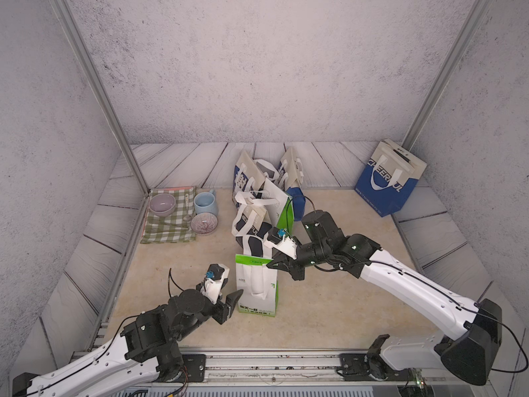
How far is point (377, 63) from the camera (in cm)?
84.7
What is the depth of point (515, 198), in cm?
64.6
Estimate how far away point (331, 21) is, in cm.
75.8
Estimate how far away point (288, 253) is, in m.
0.621
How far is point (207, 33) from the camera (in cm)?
78.5
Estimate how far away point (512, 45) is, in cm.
64.7
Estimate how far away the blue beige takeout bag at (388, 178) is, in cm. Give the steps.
Edge pixels: (370, 209), (405, 148)
Physical span ≈ 29.0 cm
Span in pixels = sqrt((405 - 370)^2 + (209 - 148)^2) = 70 px
Focal length ≈ 250 px
Distance from the camera = focal length * physical span / span in pixels = 250 * 29.0 / 70 = 103.6 cm
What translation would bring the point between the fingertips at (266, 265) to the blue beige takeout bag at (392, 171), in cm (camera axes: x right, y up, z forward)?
51.5, 30.5, 29.5
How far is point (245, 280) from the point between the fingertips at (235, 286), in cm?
3.2
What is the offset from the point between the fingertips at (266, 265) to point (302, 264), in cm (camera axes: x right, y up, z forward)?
8.5, 2.0, -7.5
